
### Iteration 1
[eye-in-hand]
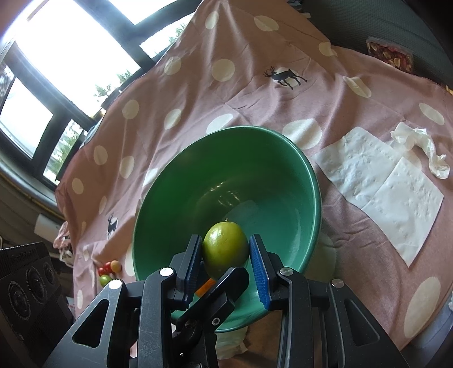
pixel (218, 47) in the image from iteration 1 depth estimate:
13.7 inches.

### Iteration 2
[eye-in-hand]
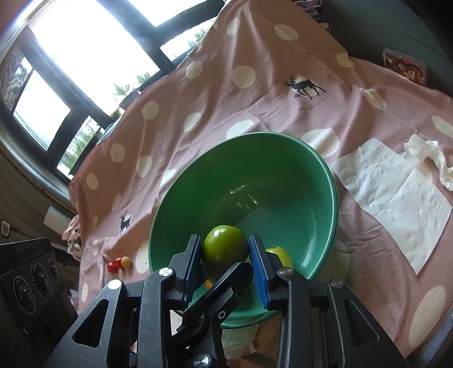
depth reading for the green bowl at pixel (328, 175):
4.5 inches.
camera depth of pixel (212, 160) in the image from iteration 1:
8.6 inches.
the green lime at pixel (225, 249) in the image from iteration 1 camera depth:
4.2 inches.
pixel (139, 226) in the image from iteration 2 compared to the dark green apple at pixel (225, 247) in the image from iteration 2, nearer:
The dark green apple at pixel (225, 247) in the image from iteration 2.
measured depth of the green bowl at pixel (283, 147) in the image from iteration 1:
5.7 inches.
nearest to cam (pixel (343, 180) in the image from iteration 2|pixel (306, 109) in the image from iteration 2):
Pixel (343, 180) in the image from iteration 2.
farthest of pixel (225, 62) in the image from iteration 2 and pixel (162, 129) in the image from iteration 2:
Pixel (162, 129) in the image from iteration 2.
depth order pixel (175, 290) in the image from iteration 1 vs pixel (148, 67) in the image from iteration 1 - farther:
Pixel (148, 67) in the image from iteration 1.
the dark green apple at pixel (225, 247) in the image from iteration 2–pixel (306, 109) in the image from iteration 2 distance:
12.4 inches.
